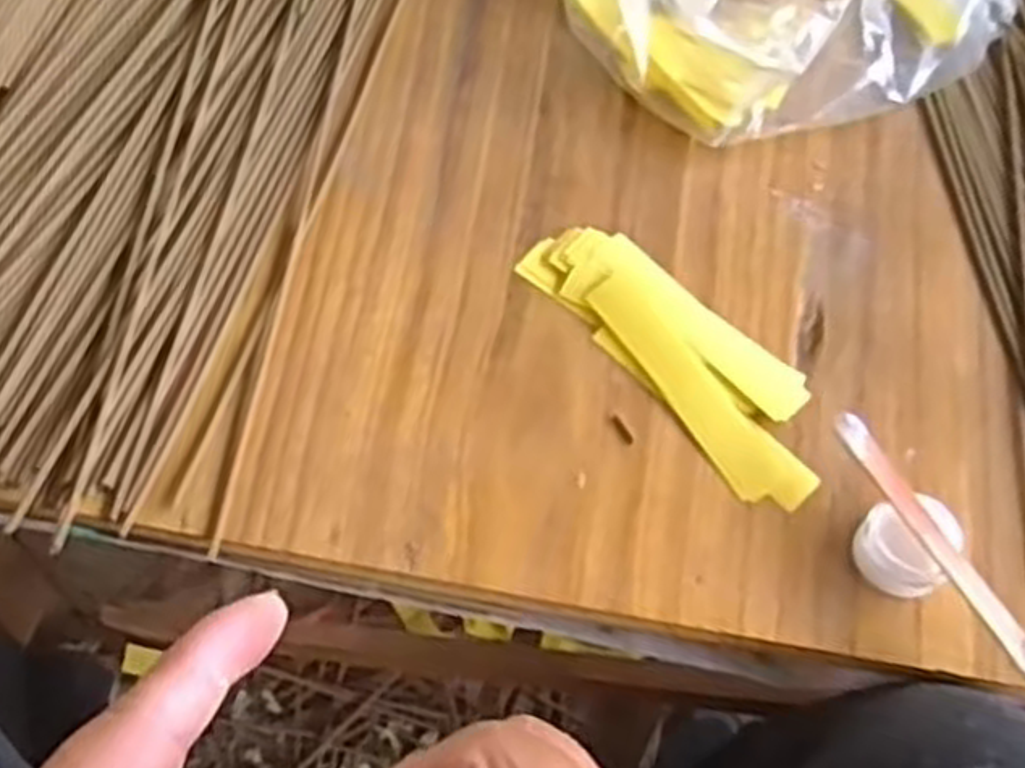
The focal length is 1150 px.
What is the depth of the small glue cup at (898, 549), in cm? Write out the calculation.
Opposite edges: (850, 547), (965, 547)
Physical size ≈ 4.5 cm
Apparent size = 965 − 850 = 115 px
Depth = focal length × physical size / apparent size = 1150 × 4.5 / 115 = 45.0 cm
